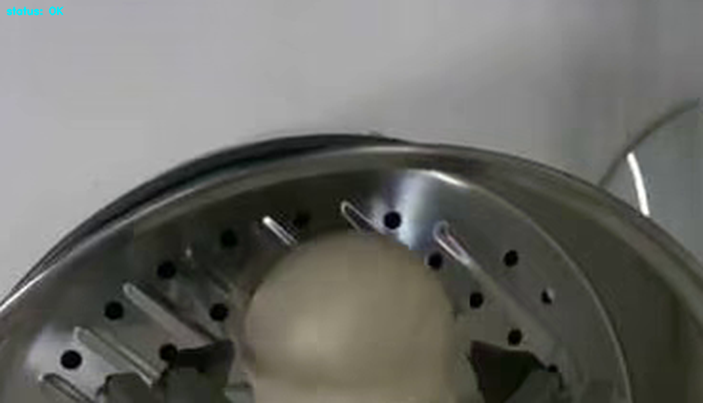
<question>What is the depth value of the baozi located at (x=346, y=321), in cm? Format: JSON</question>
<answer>{"value_cm": 22.9}</answer>
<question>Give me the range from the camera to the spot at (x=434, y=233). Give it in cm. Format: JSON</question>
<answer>{"value_cm": 25.0}</answer>
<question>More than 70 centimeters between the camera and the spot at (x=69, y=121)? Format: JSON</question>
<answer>{"value": false}</answer>
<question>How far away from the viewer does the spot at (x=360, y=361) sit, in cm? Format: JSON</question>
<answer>{"value_cm": 22.7}</answer>
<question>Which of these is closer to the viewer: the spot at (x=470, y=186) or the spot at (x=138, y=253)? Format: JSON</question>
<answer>{"value": "spot at (x=138, y=253)"}</answer>
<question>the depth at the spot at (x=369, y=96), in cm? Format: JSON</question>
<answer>{"value_cm": 38.9}</answer>
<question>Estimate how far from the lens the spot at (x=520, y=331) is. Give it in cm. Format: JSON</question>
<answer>{"value_cm": 26.7}</answer>
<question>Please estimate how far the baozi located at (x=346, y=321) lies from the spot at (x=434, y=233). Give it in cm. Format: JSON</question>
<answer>{"value_cm": 5.1}</answer>
